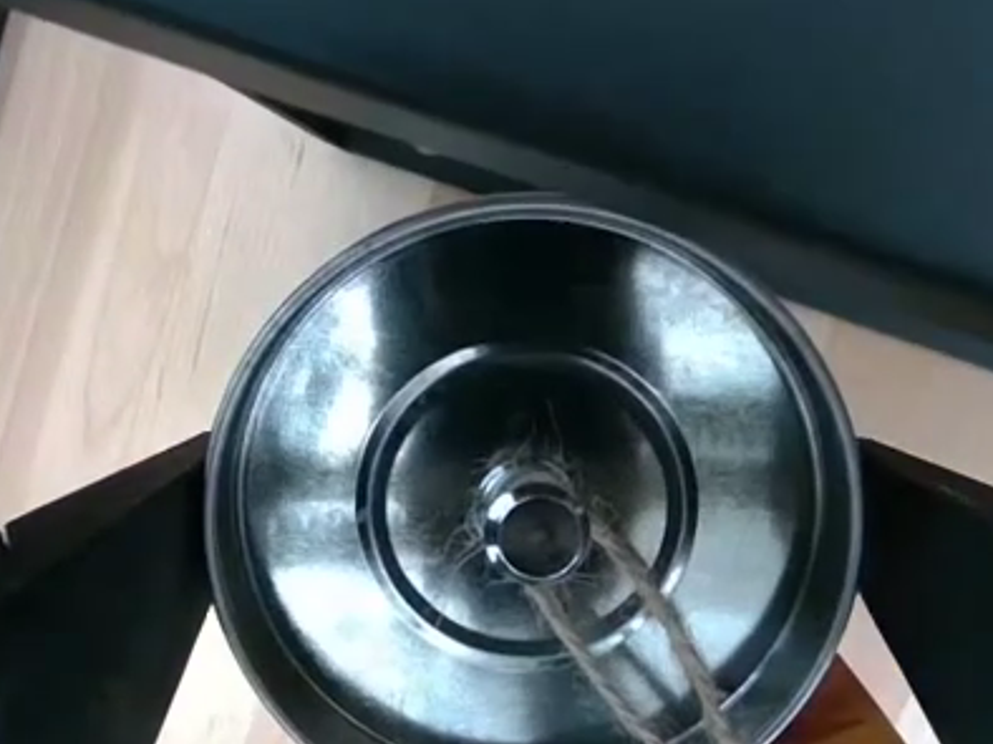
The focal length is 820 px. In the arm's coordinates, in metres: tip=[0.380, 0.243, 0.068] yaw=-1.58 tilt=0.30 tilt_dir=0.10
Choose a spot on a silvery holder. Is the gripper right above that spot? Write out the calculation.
Silvery holder: pixel (530, 493)
Going straight down, the gripper lands at: (531, 471)
Gap right in the image ≈ -0.001 m
Gap up in the image ≈ 0.002 m
Image right, in the arm's axes = (cos(yaw), sin(yaw)) = (cos(-1.58), sin(-1.58)) = (-0.009, -1.000)
Image up, in the arm's axes = (-sin(yaw), cos(yaw)) = (1.000, -0.009)
Move = gap right · image right + gap up · image up = -0.001 · (-0.009, -1.000) + 0.002 · (1.000, -0.009) = (0.002, 0.001) m
Goal = tip + move = (0.380, 0.243) + (0.002, 0.001) = (0.382, 0.244) m
Distance to move = √(0.002² + 0.001²) = 0.002 m
Lined up (within 0.02 m)? 0.002 < 0.02, so yes
